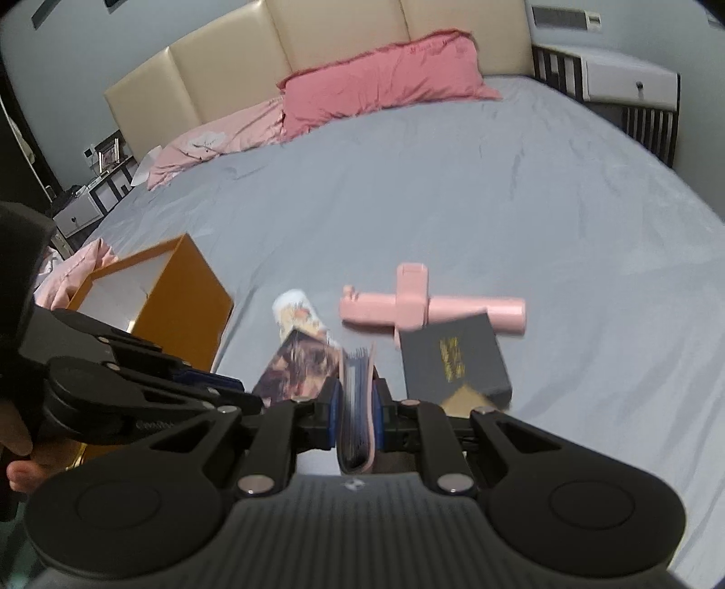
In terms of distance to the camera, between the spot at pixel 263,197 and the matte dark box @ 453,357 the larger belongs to the spot at pixel 263,197.
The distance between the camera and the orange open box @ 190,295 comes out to 349 mm.
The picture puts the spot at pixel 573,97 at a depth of 799 mm.
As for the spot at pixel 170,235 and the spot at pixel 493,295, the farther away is the spot at pixel 170,235.
